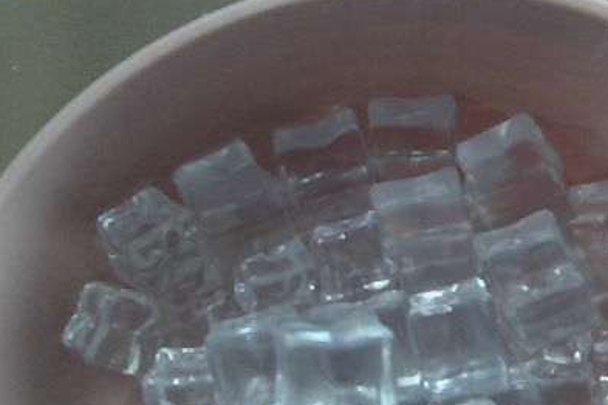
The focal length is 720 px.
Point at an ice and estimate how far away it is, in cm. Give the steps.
Pixel: (409, 129)
Endpoints: (367, 140), (453, 135)
Size in the image = sqrt((453 - 367)**2 + (140 - 135)**2) = 86 px
Physical size ~ 2.3 cm
Depth = focal length * physical size / size in the image = 720 * 2.3 / 86 = 19.3 cm
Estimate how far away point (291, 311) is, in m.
0.185
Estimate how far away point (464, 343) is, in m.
0.179
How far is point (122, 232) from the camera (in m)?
0.178
